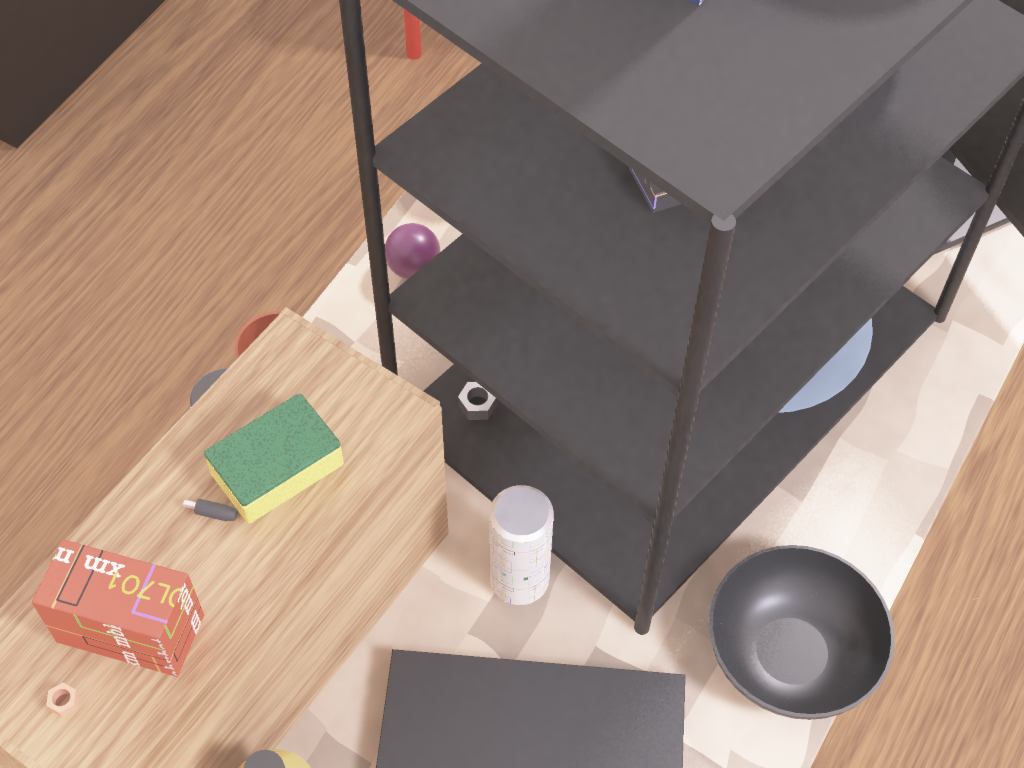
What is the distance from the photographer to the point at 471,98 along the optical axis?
1176 mm

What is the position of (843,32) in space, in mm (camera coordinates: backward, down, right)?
(-953, -217, 204)

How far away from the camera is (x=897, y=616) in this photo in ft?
7.26

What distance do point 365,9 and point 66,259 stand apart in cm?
73.5

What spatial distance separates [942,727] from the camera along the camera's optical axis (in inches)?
83.71

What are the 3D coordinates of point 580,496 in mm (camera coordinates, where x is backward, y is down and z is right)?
(-1426, 104, 63)

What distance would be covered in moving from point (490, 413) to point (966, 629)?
1.04 m

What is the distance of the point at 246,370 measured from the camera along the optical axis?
1241mm

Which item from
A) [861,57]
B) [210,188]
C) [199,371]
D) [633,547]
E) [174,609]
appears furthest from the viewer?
[210,188]

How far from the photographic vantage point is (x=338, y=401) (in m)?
1.23

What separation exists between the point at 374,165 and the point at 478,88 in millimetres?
104

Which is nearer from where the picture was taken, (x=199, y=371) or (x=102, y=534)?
(x=102, y=534)

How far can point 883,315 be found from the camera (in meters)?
1.54

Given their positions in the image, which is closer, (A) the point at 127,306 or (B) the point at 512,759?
(B) the point at 512,759

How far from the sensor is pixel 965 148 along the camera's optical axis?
1.54 m

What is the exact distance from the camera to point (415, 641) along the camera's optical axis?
1.36m

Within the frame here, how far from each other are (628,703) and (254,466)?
1.274 ft
